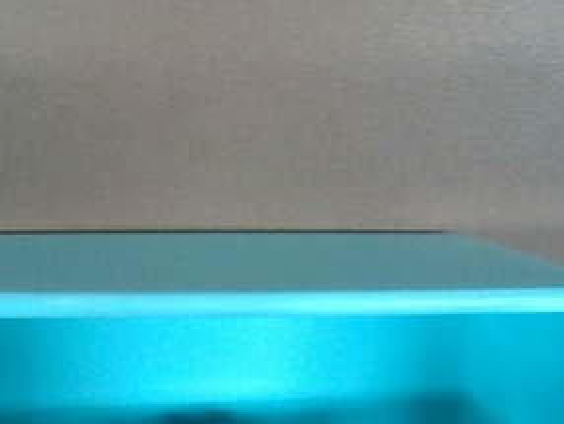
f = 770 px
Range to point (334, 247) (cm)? 15.0 centimeters
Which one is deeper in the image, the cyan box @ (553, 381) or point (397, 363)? Point (397, 363)
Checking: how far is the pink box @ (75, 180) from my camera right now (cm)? I'd need a view that shows the pink box, and this one doesn't.
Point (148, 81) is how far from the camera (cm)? 16.3 centimeters
